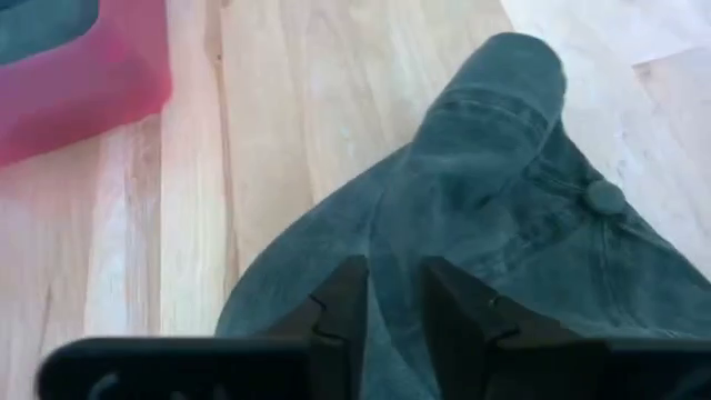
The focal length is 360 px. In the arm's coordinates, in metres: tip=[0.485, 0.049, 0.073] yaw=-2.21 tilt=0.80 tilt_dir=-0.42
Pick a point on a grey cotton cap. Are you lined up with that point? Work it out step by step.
Grey cotton cap: at (490, 198)
Where the gripper would land if lowered straight down: (411, 297)
Gap right in the picture: about 0.038 m
Gap up in the picture: about 0.036 m
Picture right, in the arm's axes = (cos(yaw), sin(yaw)) = (cos(-2.21), sin(-2.21)) = (-0.597, -0.803)
Picture up, in the arm's axes = (-sin(yaw), cos(yaw)) = (0.803, -0.597)
Move = gap right * picture right + gap up * picture up = 0.038 * (-0.597, -0.803) + 0.036 * (0.803, -0.597) = (0.006, -0.052) m
Goal = tip + move = (0.485, 0.049) + (0.006, -0.052) = (0.491, -0.003) m
Distance to move = sqrt(0.006^2 + (-0.052)^2) = 0.052 m
Lined up (within 0.02 m)? 0.052 >= 0.02, so no
